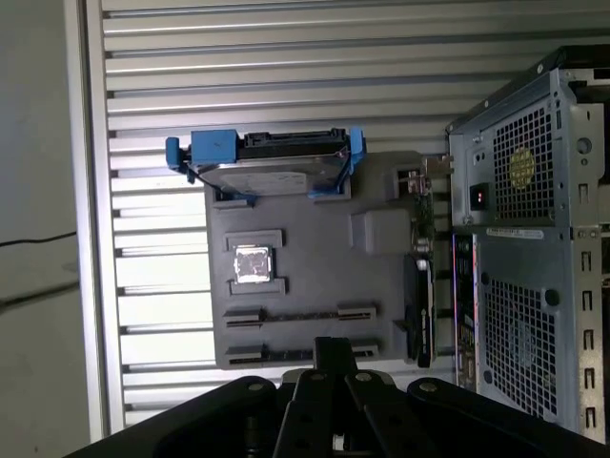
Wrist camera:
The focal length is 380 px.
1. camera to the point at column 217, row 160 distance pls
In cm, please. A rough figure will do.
22 cm.
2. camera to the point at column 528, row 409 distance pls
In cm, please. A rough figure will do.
26 cm.
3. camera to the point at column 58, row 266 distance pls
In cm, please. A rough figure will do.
116 cm.
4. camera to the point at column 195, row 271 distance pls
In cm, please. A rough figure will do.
38 cm.
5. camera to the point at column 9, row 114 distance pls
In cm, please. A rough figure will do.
115 cm.
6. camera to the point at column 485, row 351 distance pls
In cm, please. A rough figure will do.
32 cm.
